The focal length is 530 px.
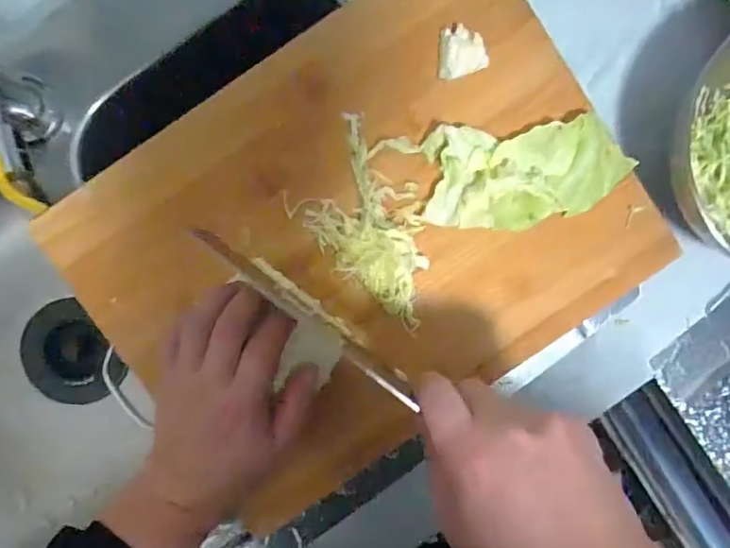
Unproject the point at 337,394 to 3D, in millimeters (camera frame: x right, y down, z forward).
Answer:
(-20, 87, 386)

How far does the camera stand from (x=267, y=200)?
1.276 feet

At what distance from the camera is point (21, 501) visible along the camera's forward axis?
1.906 feet

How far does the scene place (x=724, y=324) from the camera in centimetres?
42.0

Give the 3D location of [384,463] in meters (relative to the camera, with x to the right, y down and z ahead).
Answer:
(0.015, 0.145, 0.409)

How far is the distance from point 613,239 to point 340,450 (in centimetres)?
25.4

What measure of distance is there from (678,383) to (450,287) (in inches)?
8.07

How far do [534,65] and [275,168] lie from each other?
19.8cm

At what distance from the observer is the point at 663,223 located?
0.380 meters

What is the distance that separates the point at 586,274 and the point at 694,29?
7.79 inches

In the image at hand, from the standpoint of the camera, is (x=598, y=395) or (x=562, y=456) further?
(x=598, y=395)

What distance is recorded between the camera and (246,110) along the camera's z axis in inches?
14.86

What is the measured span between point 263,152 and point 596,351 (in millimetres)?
298

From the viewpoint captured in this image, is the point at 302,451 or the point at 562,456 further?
the point at 302,451

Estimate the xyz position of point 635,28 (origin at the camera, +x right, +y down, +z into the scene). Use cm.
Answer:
(20.9, -19.0, 41.2)

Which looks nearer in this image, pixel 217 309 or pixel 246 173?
pixel 217 309

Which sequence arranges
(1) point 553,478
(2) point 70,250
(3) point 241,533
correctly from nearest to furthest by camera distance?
(1) point 553,478, (2) point 70,250, (3) point 241,533

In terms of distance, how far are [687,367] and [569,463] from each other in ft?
0.776

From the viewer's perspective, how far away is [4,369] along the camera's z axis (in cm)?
58.5

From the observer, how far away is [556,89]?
0.380 meters

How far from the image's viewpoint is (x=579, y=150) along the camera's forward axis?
368mm

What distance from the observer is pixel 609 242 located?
388mm

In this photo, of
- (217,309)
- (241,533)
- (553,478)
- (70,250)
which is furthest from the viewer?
(241,533)
